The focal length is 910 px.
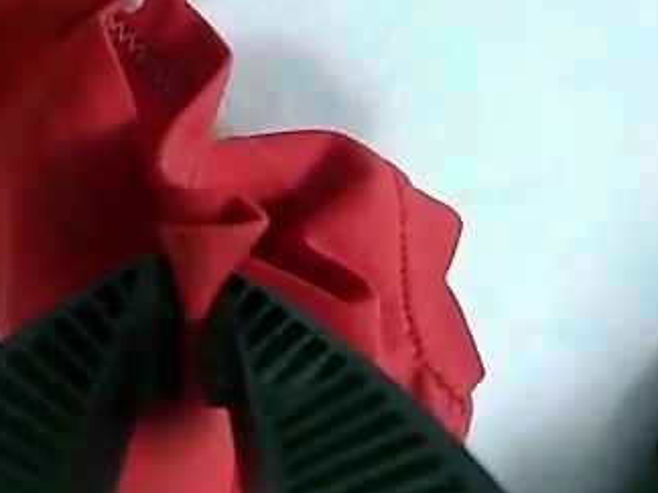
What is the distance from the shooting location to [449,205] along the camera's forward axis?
0.260 meters

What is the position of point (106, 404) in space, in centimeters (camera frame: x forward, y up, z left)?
(10.7, -1.8, 2.6)

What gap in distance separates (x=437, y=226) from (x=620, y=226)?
0.231 ft

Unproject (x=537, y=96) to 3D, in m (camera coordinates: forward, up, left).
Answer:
(0.267, 0.043, -0.059)

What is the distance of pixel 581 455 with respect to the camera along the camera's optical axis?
0.925 feet

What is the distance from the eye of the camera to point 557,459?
0.917ft

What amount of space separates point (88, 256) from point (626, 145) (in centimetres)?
18.2

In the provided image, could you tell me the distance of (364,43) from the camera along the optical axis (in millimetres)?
247

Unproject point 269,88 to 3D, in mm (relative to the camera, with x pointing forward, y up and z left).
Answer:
(239, 42, 16)

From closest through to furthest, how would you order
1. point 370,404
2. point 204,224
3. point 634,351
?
1. point 370,404
2. point 204,224
3. point 634,351

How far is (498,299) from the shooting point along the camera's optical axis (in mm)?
268

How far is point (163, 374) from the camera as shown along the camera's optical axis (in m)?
0.131

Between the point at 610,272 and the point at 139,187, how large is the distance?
172 millimetres

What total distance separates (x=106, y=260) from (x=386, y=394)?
0.065m

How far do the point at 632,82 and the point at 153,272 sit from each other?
0.633ft

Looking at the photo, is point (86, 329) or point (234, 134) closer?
point (86, 329)

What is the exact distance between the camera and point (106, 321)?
11.7cm

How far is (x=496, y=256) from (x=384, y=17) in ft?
0.245

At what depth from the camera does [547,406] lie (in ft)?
0.908

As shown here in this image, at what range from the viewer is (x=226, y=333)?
0.409ft

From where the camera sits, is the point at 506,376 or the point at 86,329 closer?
the point at 86,329

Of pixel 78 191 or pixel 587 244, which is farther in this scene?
pixel 587 244

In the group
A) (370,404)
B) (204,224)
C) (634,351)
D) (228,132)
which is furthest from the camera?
(634,351)
